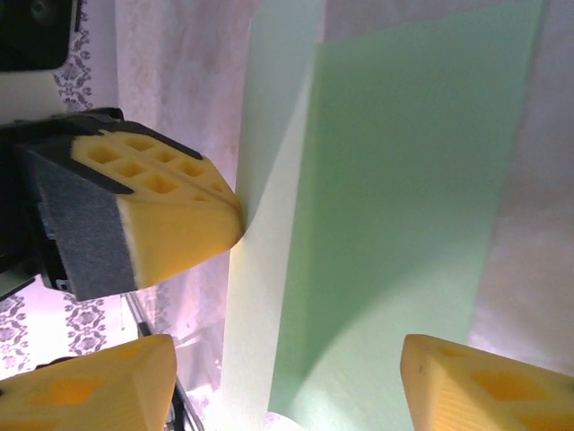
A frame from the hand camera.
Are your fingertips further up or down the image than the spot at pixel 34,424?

The fingertips are further up in the image.

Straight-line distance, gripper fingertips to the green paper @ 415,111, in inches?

Straight-line range from the fingertips to the green paper @ 415,111: 3.4in.

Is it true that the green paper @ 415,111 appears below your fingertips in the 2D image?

No.

